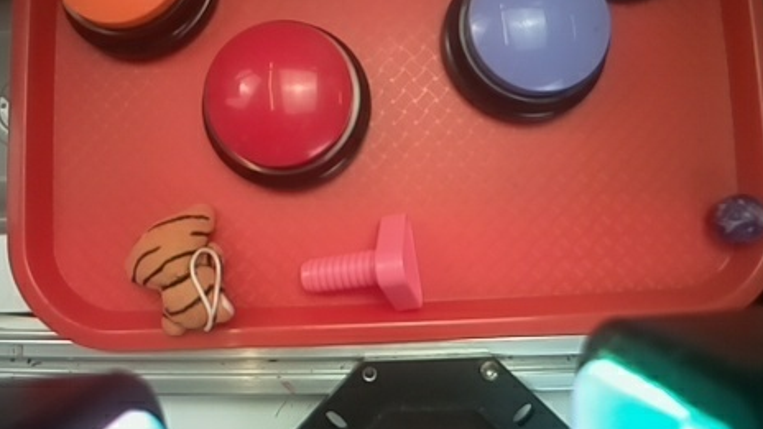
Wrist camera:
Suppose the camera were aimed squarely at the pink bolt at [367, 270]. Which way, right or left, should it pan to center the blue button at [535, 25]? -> right
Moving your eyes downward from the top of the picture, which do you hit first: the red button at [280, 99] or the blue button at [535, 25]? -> the blue button
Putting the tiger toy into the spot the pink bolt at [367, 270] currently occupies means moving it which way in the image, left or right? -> right
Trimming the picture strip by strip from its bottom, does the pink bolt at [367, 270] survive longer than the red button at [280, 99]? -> no
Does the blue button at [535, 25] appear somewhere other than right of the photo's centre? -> no
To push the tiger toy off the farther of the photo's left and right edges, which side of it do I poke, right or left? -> left
